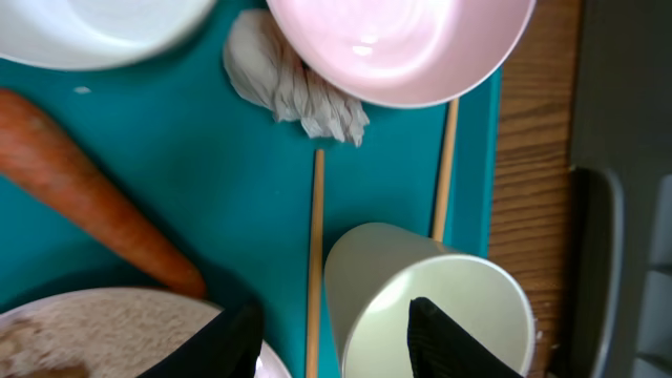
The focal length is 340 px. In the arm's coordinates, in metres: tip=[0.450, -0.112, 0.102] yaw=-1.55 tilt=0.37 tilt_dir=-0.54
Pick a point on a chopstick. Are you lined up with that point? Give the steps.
Chopstick: pixel (318, 180)
Where the gripper would land: (299, 225)
Offset right in the image ≈ 0.011 m
Offset up in the image ≈ 0.026 m
Image right, in the arm's axes = (cos(yaw), sin(yaw)) = (cos(-1.55), sin(-1.55)) = (0.021, -1.000)
Image up, in the arm's axes = (-sin(yaw), cos(yaw)) = (1.000, 0.021)
Move = offset right * image right + offset up * image up = 0.011 * (0.021, -1.000) + 0.026 * (1.000, 0.021) = (0.026, -0.010) m
Target = tip + move = (0.450, -0.112) + (0.026, -0.010) = (0.476, -0.122) m
Length of the move = sqrt(0.026^2 + (-0.010)^2) = 0.028 m
Lined up (within 0.02 m)? 0.028 >= 0.02, so no
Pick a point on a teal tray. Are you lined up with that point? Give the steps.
Teal tray: pixel (211, 166)
Where the gripper would land: (299, 225)
Offset right in the image ≈ -0.045 m
Offset up in the image ≈ 0.034 m
Image right, in the arm's axes = (cos(yaw), sin(yaw)) = (cos(-1.55), sin(-1.55)) = (0.021, -1.000)
Image up, in the arm's axes = (-sin(yaw), cos(yaw)) = (1.000, 0.021)
Move = offset right * image right + offset up * image up = -0.045 * (0.021, -1.000) + 0.034 * (1.000, 0.021) = (0.033, 0.046) m
Target = tip + move = (0.450, -0.112) + (0.033, 0.046) = (0.483, -0.066) m
Length of the move = sqrt(0.033^2 + 0.046^2) = 0.057 m
Lined up (within 0.02 m)? 0.057 >= 0.02, so no
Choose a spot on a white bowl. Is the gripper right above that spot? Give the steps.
White bowl: pixel (61, 35)
Where the gripper would land: (299, 225)
Offset right in the image ≈ -0.107 m
Offset up in the image ≈ 0.093 m
Image right, in the arm's axes = (cos(yaw), sin(yaw)) = (cos(-1.55), sin(-1.55)) = (0.021, -1.000)
Image up, in the arm's axes = (-sin(yaw), cos(yaw)) = (1.000, 0.021)
Move = offset right * image right + offset up * image up = -0.107 * (0.021, -1.000) + 0.093 * (1.000, 0.021) = (0.091, 0.109) m
Target = tip + move = (0.450, -0.112) + (0.091, 0.109) = (0.541, -0.003) m
Length of the move = sqrt(0.091^2 + 0.109^2) = 0.142 m
Lined up (within 0.02 m)? 0.142 >= 0.02, so no
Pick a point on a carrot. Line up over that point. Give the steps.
Carrot: pixel (45, 164)
Where the gripper would land: (299, 225)
Offset right in the image ≈ -0.108 m
Offset up in the image ≈ 0.036 m
Image right, in the arm's axes = (cos(yaw), sin(yaw)) = (cos(-1.55), sin(-1.55)) = (0.021, -1.000)
Image up, in the arm's axes = (-sin(yaw), cos(yaw)) = (1.000, 0.021)
Move = offset right * image right + offset up * image up = -0.108 * (0.021, -1.000) + 0.036 * (1.000, 0.021) = (0.034, 0.109) m
Target = tip + move = (0.450, -0.112) + (0.034, 0.109) = (0.484, -0.003) m
Length of the move = sqrt(0.034^2 + 0.109^2) = 0.114 m
Already lined up (within 0.02 m)? 0.114 >= 0.02, so no
